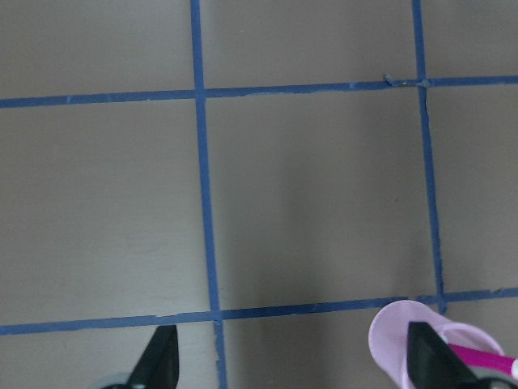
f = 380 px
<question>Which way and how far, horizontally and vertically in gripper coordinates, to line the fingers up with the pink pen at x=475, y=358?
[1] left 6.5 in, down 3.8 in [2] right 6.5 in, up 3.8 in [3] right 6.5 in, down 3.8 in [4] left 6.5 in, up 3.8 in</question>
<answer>3</answer>
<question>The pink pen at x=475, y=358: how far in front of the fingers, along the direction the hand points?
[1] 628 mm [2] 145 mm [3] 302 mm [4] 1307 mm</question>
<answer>2</answer>
